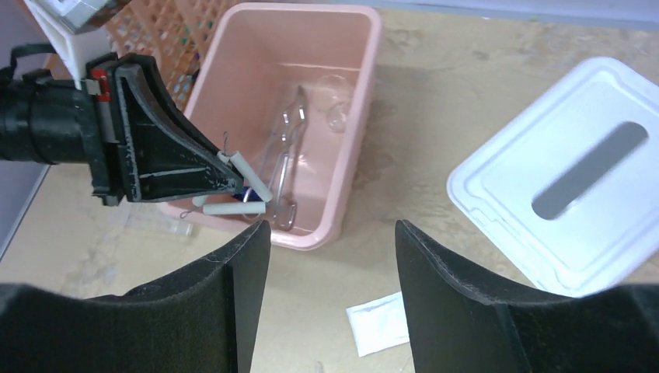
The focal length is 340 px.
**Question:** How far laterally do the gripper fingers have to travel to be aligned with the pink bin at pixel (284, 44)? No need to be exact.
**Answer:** 7 centimeters left.

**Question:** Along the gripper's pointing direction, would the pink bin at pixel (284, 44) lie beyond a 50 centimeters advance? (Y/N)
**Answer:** N.

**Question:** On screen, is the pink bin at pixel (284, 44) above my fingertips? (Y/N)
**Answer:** Y.

